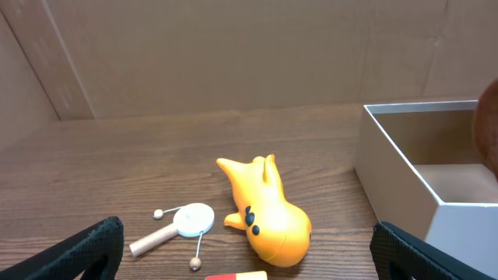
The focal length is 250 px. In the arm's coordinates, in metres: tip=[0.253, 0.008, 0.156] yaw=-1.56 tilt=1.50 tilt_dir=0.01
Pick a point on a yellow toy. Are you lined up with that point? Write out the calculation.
Yellow toy: at (274, 221)
Going straight down, the gripper lands: below the picture
Offset right in the picture ≈ 0.016 m
Offset up in the picture ≈ 0.102 m
Picture right, in the arm's axes = (cos(yaw), sin(yaw)) = (cos(-1.56), sin(-1.56)) = (0.011, -1.000)
Picture up, in the arm's axes = (-sin(yaw), cos(yaw)) = (1.000, 0.011)
Move = offset right × picture right + offset up × picture up = 0.016 × (0.011, -1.000) + 0.102 × (1.000, 0.011) = (0.102, -0.015) m
Goal = tip + move = (0.253, 0.008) + (0.102, -0.015) = (0.355, -0.007) m
Distance to move = √(0.102² + (-0.015)²) = 0.103 m
Lined up (within 0.02 m)? 0.103 ≥ 0.02, so no
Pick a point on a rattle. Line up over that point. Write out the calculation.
Rattle: at (194, 216)
Going straight down, the gripper lands: below the picture
Offset right in the picture ≈ -0.078 m
Offset up in the picture ≈ 0.159 m
Picture right, in the arm's axes = (cos(yaw), sin(yaw)) = (cos(-1.56), sin(-1.56)) = (0.011, -1.000)
Picture up, in the arm's axes = (-sin(yaw), cos(yaw)) = (1.000, 0.011)
Move = offset right × picture right + offset up × picture up = -0.078 × (0.011, -1.000) + 0.159 × (1.000, 0.011) = (0.158, 0.080) m
Goal = tip + move = (0.253, 0.008) + (0.158, 0.080) = (0.411, 0.088) m
Distance to move = √(0.158² + 0.080²) = 0.177 m
Already lined up (within 0.02 m)? 0.177 ≥ 0.02, so no
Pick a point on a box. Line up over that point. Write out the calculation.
Box: at (400, 128)
Going straight down, the gripper lands: below the picture
Offset right in the picture ≈ 0.201 m
Offset up in the picture ≈ 0.242 m
Picture right, in the arm's axes = (cos(yaw), sin(yaw)) = (cos(-1.56), sin(-1.56)) = (0.011, -1.000)
Picture up, in the arm's axes = (-sin(yaw), cos(yaw)) = (1.000, 0.011)
Move = offset right × picture right + offset up × picture up = 0.201 × (0.011, -1.000) + 0.242 × (1.000, 0.011) = (0.244, -0.198) m
Goal = tip + move = (0.253, 0.008) + (0.244, -0.198) = (0.497, -0.190) m
Distance to move = √(0.244² + (-0.198)²) = 0.314 m
Already lined up (within 0.02 m)? 0.314 ≥ 0.02, so no
